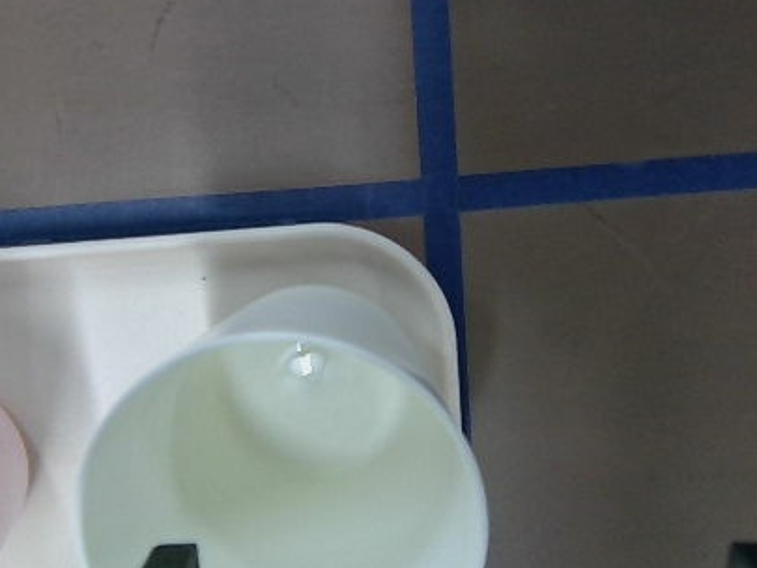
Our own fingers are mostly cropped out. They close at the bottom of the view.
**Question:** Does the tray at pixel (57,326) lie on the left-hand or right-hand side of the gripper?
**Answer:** left

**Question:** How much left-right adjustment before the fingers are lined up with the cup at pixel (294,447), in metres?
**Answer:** left by 0.044 m

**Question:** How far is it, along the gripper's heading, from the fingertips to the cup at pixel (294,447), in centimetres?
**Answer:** approx. 8.4 cm

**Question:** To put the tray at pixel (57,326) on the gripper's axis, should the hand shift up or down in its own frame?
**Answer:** up

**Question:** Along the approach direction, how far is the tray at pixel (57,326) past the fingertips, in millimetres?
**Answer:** approx. 77 mm

